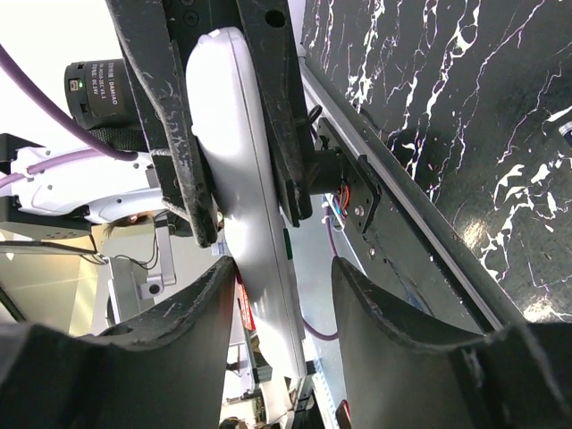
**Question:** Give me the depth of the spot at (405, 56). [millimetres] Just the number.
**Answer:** 347

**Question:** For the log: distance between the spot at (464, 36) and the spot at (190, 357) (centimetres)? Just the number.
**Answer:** 30.7

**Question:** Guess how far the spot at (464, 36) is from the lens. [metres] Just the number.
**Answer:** 0.272

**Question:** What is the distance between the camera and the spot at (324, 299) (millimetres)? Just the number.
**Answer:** 655

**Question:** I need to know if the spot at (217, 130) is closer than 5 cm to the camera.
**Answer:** no

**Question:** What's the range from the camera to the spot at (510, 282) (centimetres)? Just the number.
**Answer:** 25.9

